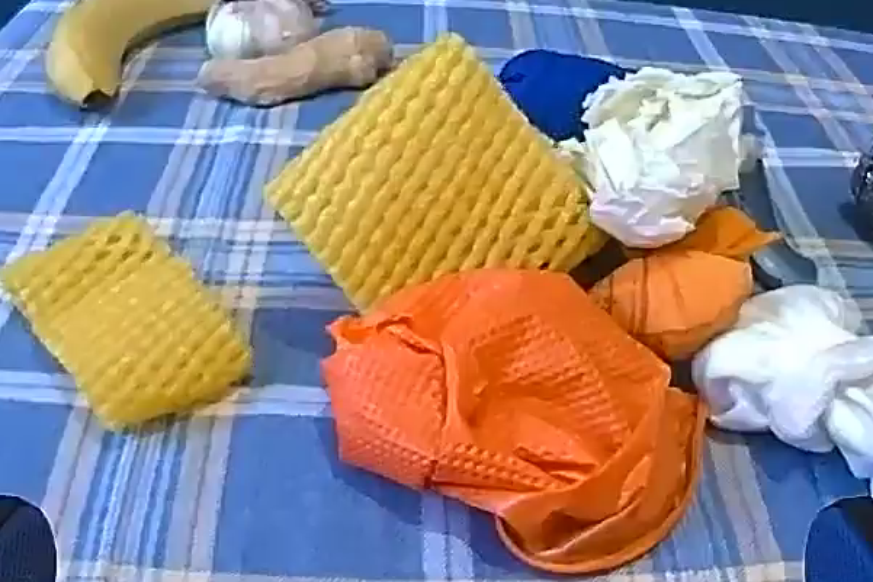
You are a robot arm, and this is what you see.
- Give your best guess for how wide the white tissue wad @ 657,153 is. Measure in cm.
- 5.5cm
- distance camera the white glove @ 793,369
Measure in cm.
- 24.5cm
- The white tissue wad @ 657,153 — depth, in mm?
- 264mm
